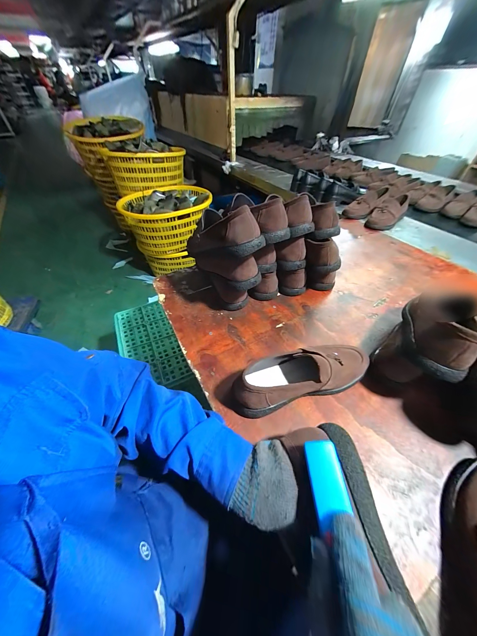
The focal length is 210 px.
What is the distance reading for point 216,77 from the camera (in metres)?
1.790

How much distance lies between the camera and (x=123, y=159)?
4.462 ft

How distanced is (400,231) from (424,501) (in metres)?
0.903

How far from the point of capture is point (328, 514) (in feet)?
0.668

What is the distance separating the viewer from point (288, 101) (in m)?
1.507

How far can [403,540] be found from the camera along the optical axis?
0.275 m

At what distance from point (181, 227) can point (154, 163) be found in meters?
0.527

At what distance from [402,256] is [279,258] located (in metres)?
0.494

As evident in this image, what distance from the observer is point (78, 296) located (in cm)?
152.0

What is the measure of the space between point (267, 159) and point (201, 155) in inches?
21.87

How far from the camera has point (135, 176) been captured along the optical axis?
1420 mm

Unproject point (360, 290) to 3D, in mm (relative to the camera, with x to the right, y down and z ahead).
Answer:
(350, -80, 612)

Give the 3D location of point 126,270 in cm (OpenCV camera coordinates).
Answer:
(-92.3, -39.1, 174.5)

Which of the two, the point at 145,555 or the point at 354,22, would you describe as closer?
the point at 145,555

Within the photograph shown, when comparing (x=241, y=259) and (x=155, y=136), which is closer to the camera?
(x=241, y=259)

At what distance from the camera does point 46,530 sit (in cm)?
14.3

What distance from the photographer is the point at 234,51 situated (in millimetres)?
1113

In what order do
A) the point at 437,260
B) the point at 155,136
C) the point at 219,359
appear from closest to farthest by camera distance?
the point at 219,359 → the point at 437,260 → the point at 155,136

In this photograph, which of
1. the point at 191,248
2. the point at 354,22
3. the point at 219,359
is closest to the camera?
the point at 219,359

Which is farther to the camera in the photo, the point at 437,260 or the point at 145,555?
the point at 437,260

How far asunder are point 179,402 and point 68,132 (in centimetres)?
220.0

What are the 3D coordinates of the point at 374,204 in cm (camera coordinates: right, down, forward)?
(55.8, -46.3, 86.8)

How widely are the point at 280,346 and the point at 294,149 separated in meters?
1.778
